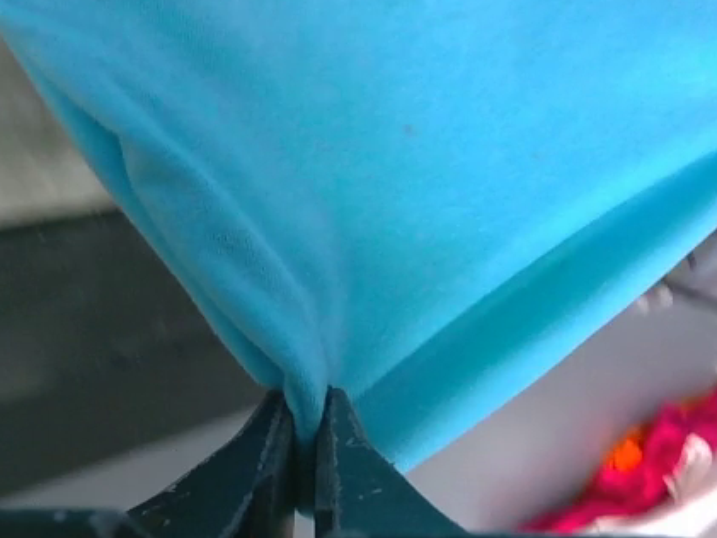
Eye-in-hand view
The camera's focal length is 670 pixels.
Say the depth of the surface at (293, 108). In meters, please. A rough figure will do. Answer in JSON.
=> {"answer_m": 0.17}
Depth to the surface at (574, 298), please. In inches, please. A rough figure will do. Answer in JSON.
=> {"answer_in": 7}
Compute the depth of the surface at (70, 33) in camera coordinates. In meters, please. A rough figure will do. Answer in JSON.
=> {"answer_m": 0.14}
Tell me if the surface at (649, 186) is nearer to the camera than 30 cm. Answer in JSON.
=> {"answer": true}
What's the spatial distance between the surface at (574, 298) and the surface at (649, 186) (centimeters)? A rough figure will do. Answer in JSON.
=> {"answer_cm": 5}
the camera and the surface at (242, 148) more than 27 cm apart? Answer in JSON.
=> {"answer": false}
